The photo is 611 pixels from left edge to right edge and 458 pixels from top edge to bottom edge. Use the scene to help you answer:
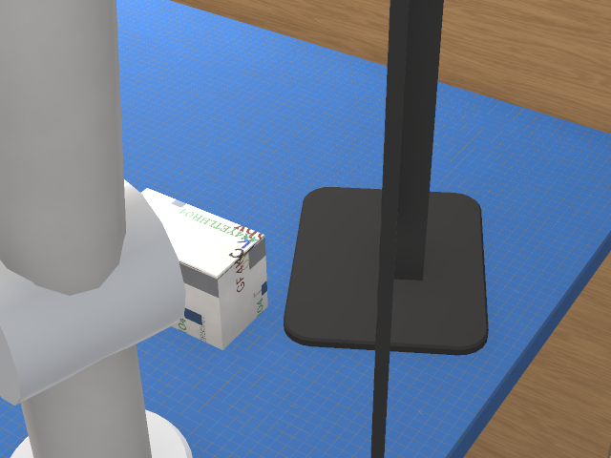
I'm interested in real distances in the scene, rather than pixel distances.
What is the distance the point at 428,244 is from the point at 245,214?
180 millimetres

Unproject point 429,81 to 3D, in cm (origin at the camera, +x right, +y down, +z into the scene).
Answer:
(9.4, -11.2, 81.8)

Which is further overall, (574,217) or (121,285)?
(574,217)

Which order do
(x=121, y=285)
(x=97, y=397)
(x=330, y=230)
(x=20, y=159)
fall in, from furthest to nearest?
(x=330, y=230), (x=97, y=397), (x=121, y=285), (x=20, y=159)

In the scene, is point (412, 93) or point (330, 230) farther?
point (330, 230)

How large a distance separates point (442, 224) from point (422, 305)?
117 millimetres

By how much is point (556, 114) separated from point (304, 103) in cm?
27.5

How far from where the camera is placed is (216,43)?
1314 mm

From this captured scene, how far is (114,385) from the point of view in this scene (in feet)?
2.138

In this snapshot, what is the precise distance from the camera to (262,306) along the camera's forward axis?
915 mm

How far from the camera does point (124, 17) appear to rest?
1.372 metres

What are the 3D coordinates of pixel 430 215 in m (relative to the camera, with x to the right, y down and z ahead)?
(0.117, -0.013, 1.012)

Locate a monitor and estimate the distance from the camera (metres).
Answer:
[350, 236], 0.987 metres

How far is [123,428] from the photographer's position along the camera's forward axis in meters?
0.677

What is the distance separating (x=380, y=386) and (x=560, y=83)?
24.15 inches

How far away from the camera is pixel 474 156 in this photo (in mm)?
1110

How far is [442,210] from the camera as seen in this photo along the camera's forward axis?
1018 millimetres

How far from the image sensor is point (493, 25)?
1.155 m
